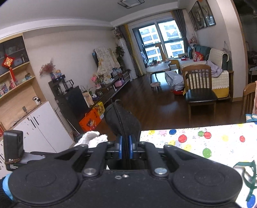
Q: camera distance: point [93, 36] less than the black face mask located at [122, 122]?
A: no
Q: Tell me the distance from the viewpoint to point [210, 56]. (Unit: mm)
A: 1672 millimeters
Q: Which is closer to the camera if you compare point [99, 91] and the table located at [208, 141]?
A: the table located at [208, 141]
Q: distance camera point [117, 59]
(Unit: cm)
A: 405.9 centimeters
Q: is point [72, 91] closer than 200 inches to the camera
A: yes
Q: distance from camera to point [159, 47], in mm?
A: 3933 millimeters
